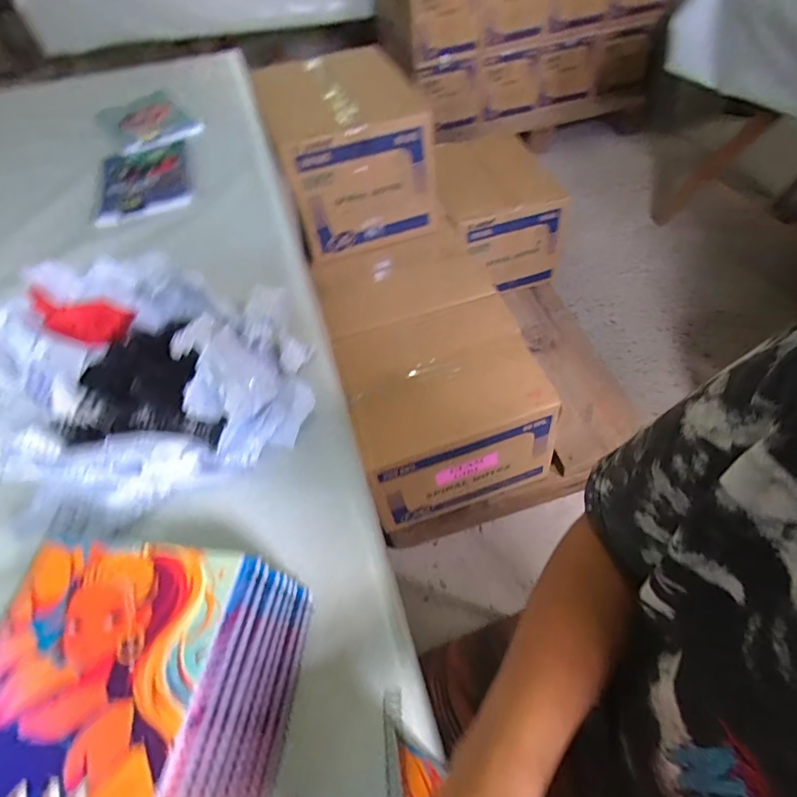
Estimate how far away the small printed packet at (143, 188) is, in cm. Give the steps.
Edges: (98, 196), (191, 177)
Physical size ≈ 16.3 cm
Size in pixels = sqrt((191 - 98)^2 + (196 - 177)^2) = 95 px
Focal length ≈ 490 px
Depth = focal length * physical size / size in pixels = 490 * 16.3 / 95 = 84.1 cm
